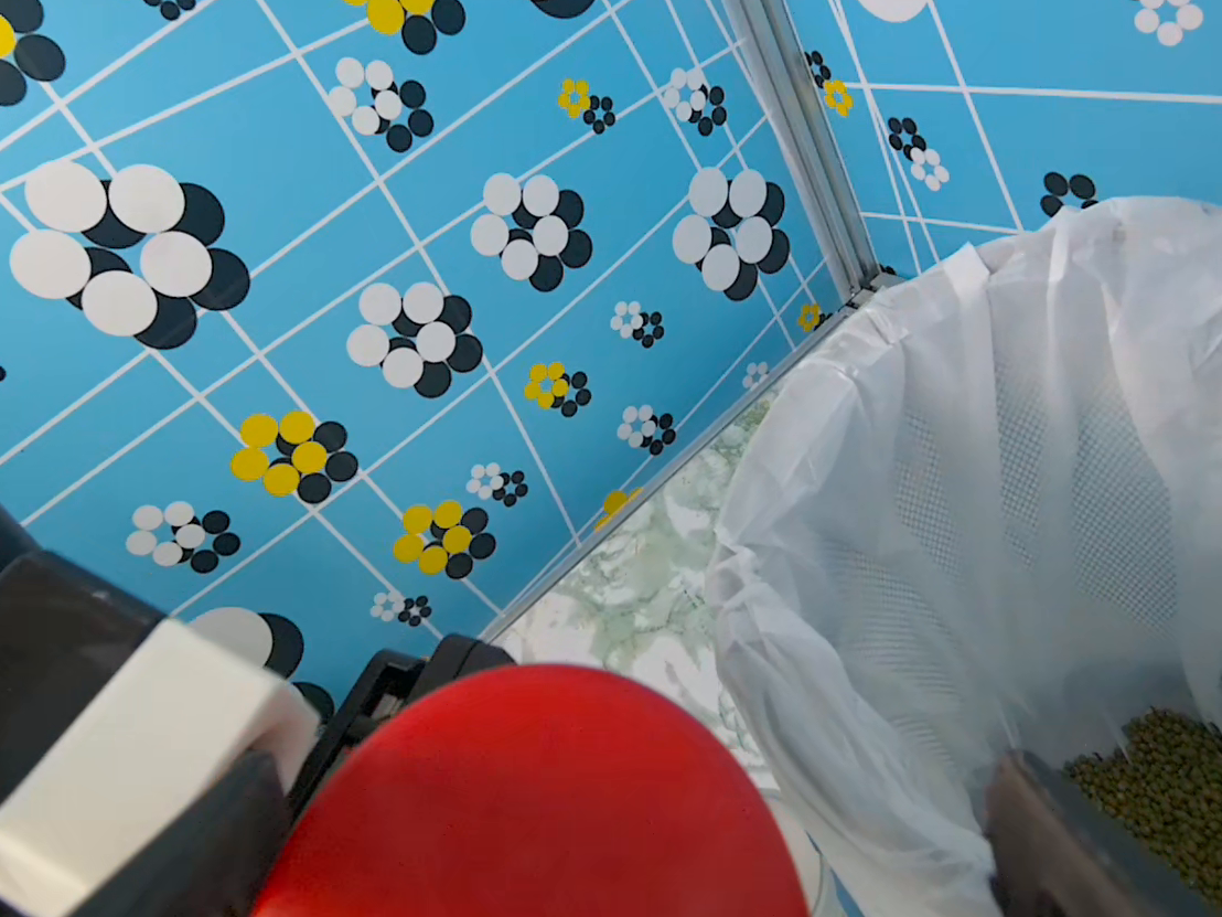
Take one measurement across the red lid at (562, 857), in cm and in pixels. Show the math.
Actual size ~ 5.9 cm
Opposite edges: (280, 857), (790, 857)
Apparent size = 790 - 280 = 510 px
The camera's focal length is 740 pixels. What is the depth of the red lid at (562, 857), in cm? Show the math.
Distance = focal length * actual size / apparent size = 740 * 5.9 / 510 = 8.6 cm
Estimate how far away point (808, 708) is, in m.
0.205
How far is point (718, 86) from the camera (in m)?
0.725
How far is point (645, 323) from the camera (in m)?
0.765
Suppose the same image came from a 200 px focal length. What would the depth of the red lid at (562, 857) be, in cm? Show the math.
Distance = focal length * actual size / apparent size = 200 * 5.9 / 510 = 2.3 cm
